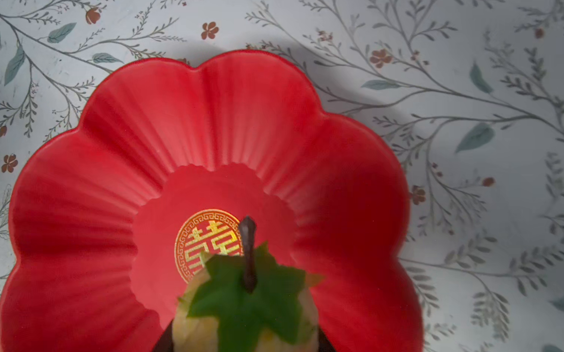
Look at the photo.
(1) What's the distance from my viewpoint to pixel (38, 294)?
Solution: 14 centimetres
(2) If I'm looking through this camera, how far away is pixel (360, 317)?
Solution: 15 centimetres
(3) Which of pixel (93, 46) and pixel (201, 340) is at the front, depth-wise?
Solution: pixel (201, 340)
